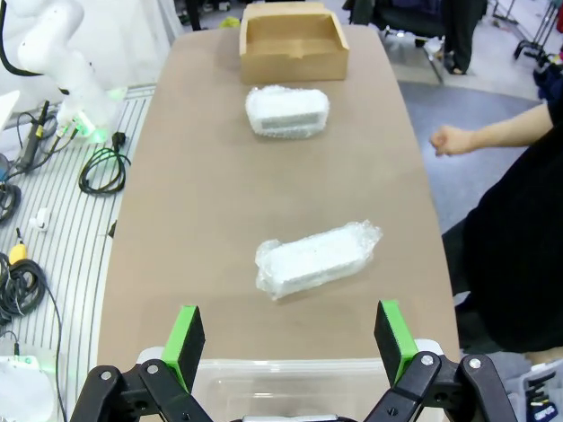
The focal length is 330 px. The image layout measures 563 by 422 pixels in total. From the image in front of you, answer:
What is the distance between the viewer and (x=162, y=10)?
5.684 ft

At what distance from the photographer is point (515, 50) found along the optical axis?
232.1 cm

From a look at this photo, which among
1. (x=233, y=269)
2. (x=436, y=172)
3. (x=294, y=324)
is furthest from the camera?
(x=436, y=172)

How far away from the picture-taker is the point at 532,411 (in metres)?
0.955

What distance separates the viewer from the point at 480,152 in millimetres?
1765

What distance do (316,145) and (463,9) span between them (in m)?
2.031

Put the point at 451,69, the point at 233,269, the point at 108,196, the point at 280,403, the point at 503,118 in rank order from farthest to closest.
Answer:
the point at 451,69 > the point at 503,118 > the point at 108,196 > the point at 233,269 > the point at 280,403

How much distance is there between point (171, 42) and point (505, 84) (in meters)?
2.642

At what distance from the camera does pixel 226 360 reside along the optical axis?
0.366 meters

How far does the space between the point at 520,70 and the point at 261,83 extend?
2.930 meters

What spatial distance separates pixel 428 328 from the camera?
0.462m

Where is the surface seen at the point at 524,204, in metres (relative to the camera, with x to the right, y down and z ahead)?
(0.436, -0.015, 0.474)

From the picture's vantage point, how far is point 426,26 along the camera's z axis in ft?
5.721

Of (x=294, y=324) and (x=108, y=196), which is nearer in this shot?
(x=294, y=324)

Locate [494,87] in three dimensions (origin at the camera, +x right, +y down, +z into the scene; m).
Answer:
(1.691, -0.996, 2.096)

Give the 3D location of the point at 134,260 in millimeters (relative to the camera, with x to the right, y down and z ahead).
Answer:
(-260, 87, 535)

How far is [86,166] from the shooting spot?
0.778 meters

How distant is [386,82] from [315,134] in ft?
0.845

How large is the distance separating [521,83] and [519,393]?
2499 mm

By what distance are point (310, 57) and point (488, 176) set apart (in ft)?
5.081

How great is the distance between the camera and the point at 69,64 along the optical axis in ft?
2.178

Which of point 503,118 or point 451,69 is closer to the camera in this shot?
point 503,118

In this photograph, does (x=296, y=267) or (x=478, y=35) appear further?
(x=478, y=35)
